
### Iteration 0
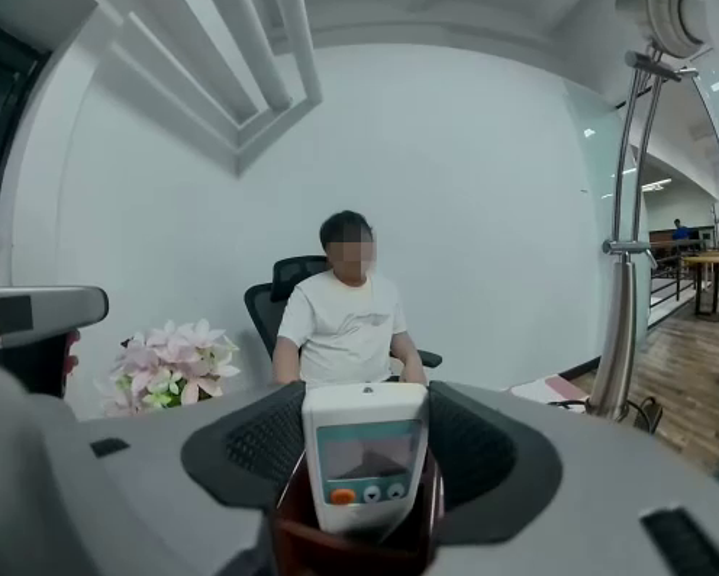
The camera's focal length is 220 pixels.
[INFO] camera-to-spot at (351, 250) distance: 31.6 inches
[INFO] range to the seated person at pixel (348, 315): 31.3 inches

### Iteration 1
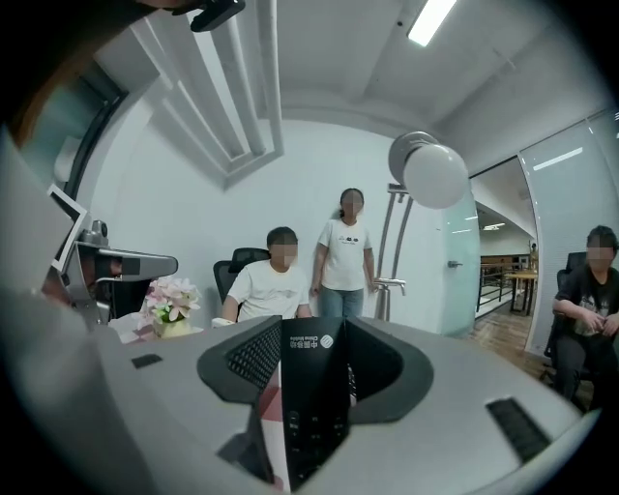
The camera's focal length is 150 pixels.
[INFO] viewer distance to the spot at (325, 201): 49.5 inches
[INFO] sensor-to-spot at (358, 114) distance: 61.9 inches

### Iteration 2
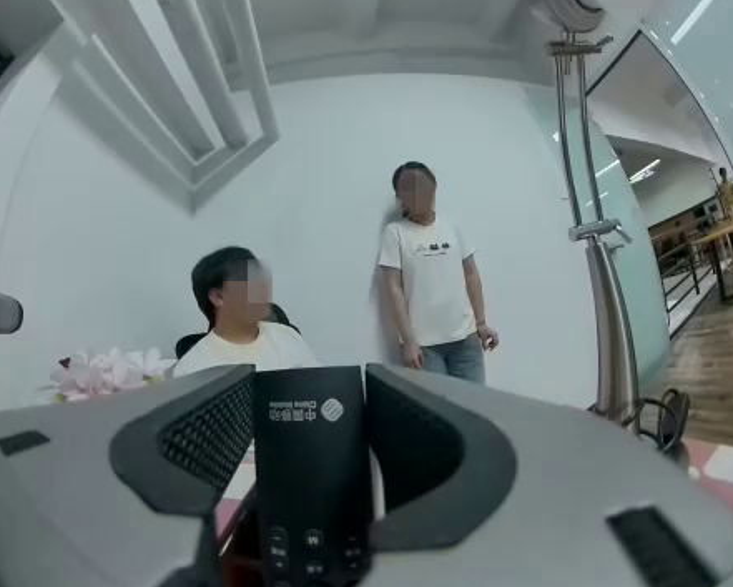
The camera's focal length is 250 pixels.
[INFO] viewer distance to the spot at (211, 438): 2.9 inches
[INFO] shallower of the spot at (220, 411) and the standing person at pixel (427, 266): the spot at (220, 411)
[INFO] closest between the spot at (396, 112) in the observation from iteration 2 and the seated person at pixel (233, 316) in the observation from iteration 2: the seated person at pixel (233, 316) in the observation from iteration 2
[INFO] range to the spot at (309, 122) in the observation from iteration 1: 52.2 inches
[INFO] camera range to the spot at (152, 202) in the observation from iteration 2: 29.3 inches
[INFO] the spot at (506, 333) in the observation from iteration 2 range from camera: 49.1 inches
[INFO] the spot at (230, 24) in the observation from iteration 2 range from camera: 19.3 inches
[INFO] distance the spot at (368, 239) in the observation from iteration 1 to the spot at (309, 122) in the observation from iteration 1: 55.6 inches
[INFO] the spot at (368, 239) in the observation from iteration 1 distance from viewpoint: 47.9 inches
